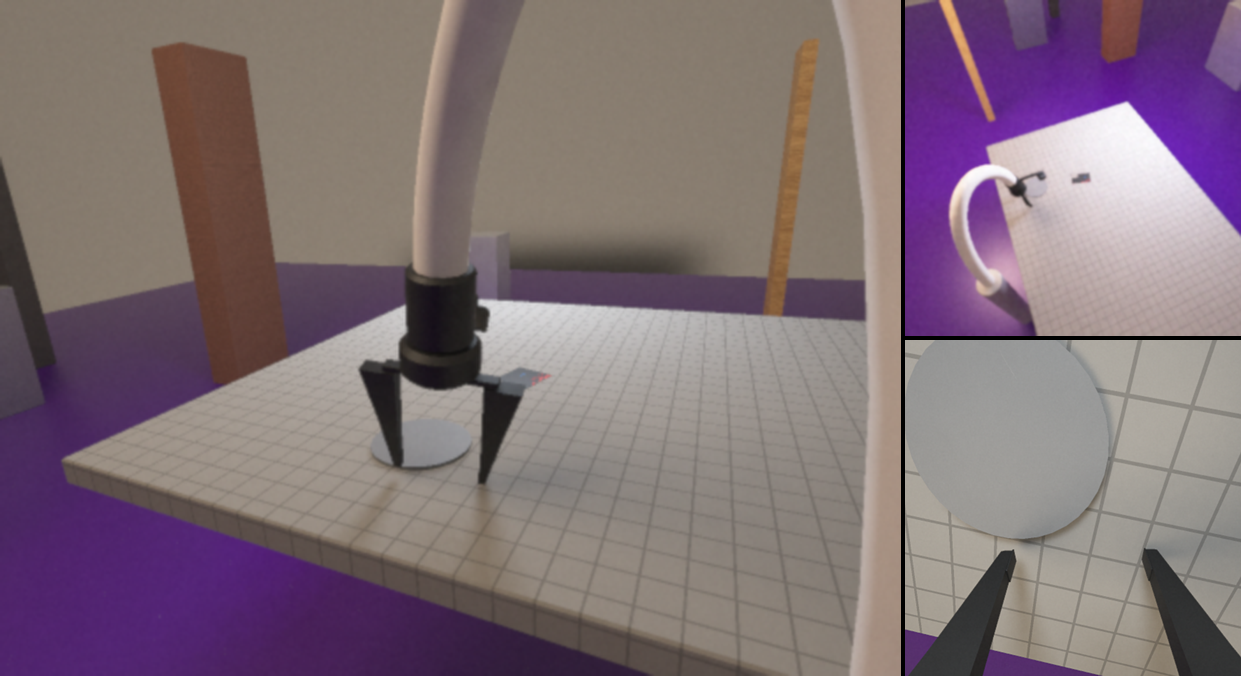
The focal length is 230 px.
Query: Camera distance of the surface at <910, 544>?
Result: 15.4 centimeters
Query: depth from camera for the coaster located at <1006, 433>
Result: 11.4 centimeters
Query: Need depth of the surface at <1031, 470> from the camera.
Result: 11.9 centimeters
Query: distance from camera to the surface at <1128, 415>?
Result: 10.7 centimeters
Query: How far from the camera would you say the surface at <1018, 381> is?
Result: 10.4 centimeters
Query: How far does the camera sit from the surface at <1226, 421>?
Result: 10.3 centimeters
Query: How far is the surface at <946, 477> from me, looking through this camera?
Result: 12.7 centimeters
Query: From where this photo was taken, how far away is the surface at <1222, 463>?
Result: 11.0 centimeters
